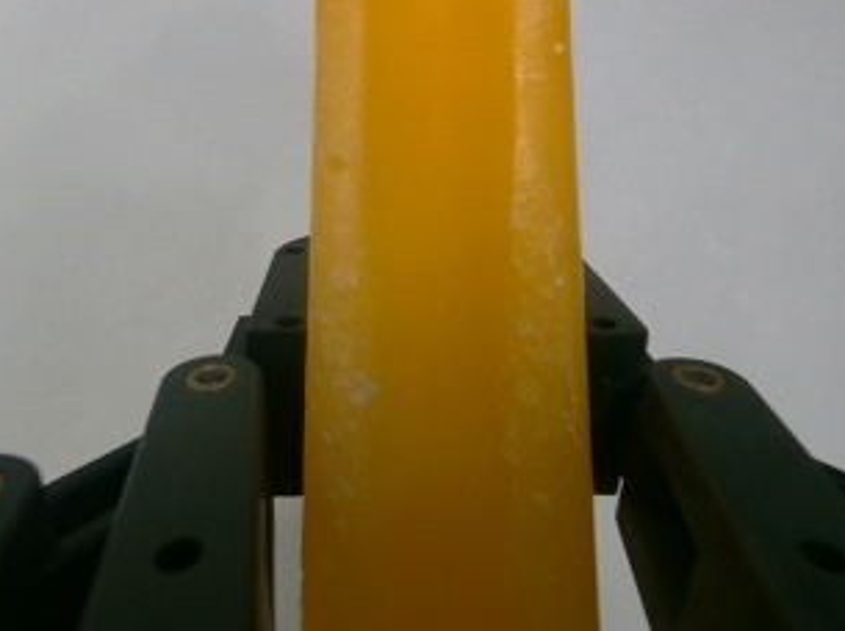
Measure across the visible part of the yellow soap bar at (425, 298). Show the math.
True span ≈ 3.4 cm
Endpoints: (311, 298), (580, 298)
Span in the image = 580 - 311 = 269 px
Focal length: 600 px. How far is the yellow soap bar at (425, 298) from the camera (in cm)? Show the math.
Distance from the camera = focal length · true span / span in the image = 600 · 3.4 / 269 = 7.6 cm
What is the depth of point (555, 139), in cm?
7.8
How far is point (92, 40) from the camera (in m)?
0.190
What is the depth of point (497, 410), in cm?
7.1
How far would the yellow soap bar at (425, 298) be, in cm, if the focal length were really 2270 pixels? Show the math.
Distance from the camera = focal length · true span / span in the image = 2270 · 3.4 / 269 = 28.7 cm
